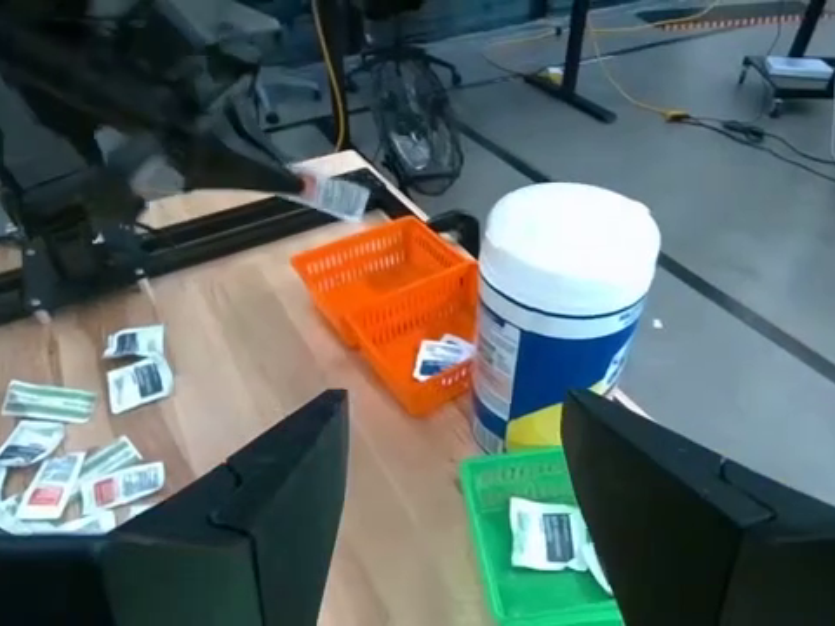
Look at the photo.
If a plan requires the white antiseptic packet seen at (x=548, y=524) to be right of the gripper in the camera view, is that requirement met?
Yes
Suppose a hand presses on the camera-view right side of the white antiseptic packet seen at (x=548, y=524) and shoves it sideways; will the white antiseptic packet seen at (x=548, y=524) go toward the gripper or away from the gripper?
Toward the gripper
